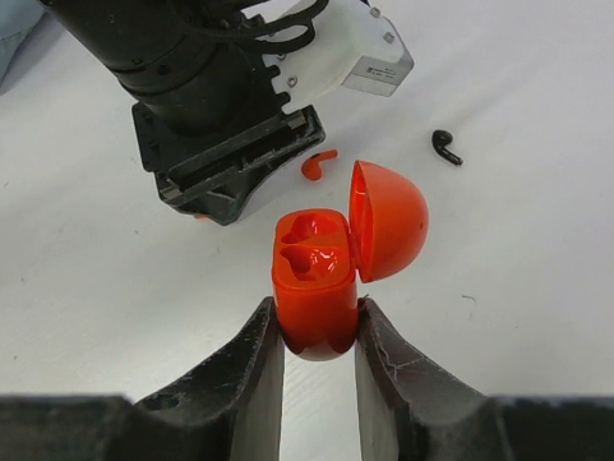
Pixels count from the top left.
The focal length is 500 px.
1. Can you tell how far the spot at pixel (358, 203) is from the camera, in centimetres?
12.7 cm
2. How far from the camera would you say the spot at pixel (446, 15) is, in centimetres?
43.3 cm
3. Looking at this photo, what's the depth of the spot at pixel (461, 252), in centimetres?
33.5 cm
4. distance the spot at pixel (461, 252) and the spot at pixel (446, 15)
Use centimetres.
22.4 cm
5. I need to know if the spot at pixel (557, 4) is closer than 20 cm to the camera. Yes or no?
no
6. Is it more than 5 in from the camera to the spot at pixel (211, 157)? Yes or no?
yes
